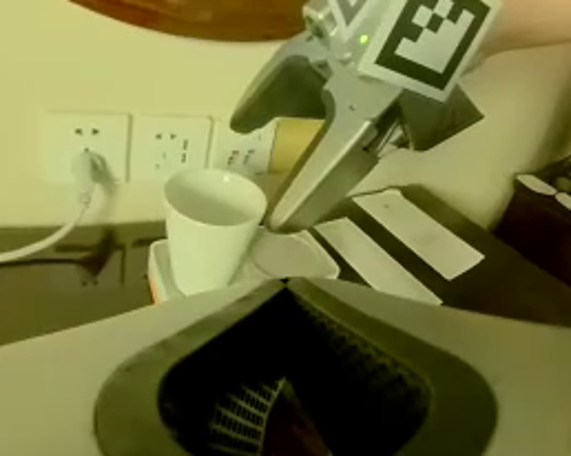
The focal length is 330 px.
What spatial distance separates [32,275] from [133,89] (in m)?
0.221

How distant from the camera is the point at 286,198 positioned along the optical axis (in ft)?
0.684

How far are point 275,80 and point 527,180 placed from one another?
121.7 centimetres

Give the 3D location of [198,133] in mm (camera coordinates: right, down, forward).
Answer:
(-106, -109, 382)

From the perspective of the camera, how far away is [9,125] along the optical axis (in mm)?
275

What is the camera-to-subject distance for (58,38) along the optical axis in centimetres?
24.8

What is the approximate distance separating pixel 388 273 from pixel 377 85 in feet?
1.086

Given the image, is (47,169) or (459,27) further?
(47,169)

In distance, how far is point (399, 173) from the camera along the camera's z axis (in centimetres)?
65.5

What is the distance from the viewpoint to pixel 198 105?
0.363 meters

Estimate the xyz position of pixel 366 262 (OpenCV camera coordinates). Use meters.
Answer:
(0.108, 0.049, 0.461)

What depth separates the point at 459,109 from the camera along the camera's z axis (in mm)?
201

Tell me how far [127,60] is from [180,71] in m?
0.060

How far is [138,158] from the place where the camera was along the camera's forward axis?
36.4cm

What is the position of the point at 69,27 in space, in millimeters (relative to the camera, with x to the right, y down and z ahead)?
(-213, -177, 246)

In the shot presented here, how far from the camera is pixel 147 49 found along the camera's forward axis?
29.6 cm

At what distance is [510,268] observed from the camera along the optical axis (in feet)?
1.663

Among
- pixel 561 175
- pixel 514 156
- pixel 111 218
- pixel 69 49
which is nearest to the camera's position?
pixel 69 49

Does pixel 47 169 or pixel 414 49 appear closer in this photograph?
pixel 414 49

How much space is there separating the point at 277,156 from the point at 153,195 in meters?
0.178

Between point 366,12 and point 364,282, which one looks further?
point 364,282

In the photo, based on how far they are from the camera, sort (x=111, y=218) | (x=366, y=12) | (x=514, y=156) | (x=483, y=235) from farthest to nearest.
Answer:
(x=514, y=156), (x=483, y=235), (x=111, y=218), (x=366, y=12)

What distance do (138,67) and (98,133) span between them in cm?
8.5
